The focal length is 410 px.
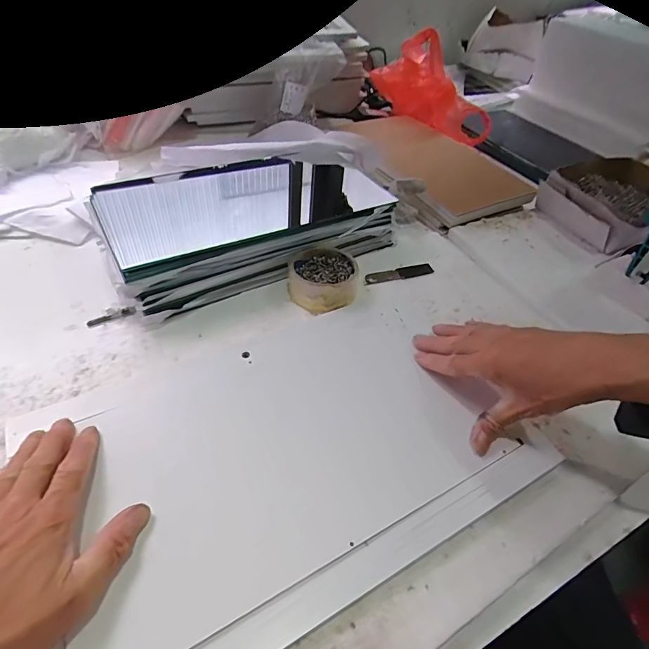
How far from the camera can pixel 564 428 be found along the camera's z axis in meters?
0.42

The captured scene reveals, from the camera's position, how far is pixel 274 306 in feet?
1.66

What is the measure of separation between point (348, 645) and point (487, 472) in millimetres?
177

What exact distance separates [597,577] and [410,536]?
230mm

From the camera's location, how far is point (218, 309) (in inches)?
19.39

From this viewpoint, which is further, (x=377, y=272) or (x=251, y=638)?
(x=377, y=272)

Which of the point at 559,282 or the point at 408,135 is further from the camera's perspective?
the point at 408,135

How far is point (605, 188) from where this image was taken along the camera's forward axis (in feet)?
2.37

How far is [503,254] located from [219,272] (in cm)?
42.0

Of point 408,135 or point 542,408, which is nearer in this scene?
point 542,408

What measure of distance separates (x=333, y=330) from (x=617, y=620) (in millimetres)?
387

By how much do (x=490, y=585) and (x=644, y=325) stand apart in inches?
16.83

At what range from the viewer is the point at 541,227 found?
69.4cm

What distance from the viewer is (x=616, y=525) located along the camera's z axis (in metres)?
0.36

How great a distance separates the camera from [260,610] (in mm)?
281

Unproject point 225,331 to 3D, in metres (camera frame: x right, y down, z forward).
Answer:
(-0.114, 0.008, 0.473)

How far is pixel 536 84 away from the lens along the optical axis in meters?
1.19

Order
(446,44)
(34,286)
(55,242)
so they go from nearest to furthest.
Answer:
(34,286) < (55,242) < (446,44)

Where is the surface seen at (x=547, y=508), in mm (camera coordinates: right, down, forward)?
(196, 161, 360)

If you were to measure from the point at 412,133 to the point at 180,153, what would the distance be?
56.1 centimetres

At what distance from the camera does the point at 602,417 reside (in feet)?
1.35

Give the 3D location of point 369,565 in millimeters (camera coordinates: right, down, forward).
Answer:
(33, 179, 304)

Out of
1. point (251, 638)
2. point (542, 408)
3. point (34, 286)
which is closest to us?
point (251, 638)
